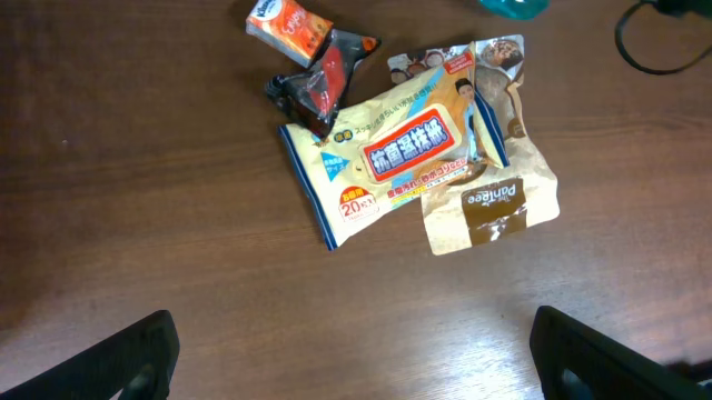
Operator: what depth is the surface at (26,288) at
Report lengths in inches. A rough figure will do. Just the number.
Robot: 13
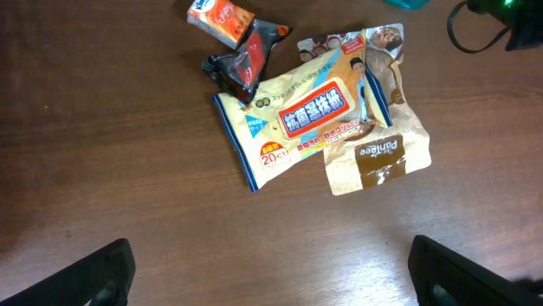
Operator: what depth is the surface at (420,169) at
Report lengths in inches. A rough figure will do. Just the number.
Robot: 17
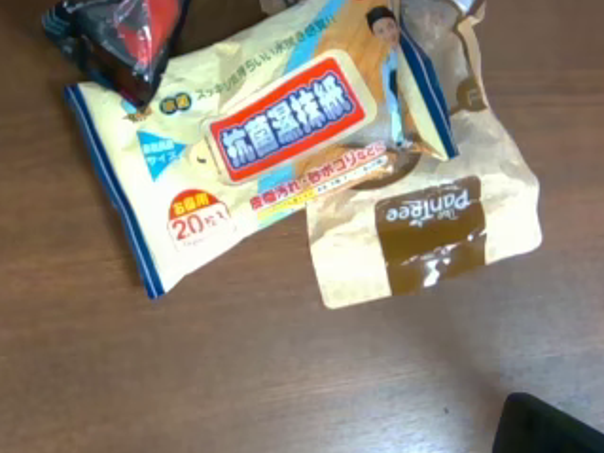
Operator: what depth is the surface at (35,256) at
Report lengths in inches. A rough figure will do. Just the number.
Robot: 14
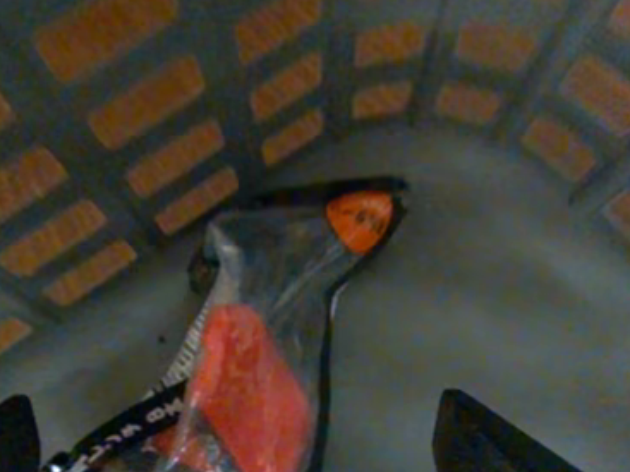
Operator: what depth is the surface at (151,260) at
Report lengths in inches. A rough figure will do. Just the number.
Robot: 6
